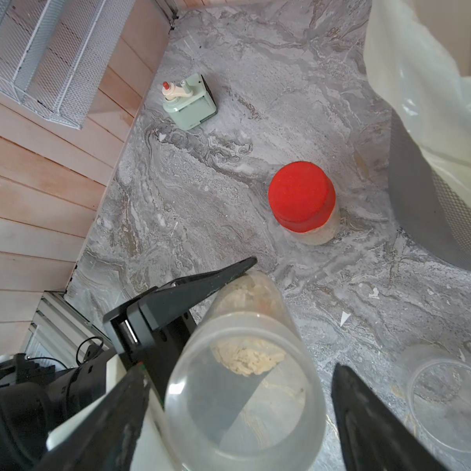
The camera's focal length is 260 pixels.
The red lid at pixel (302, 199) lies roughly 208 millimetres from the fingertips.
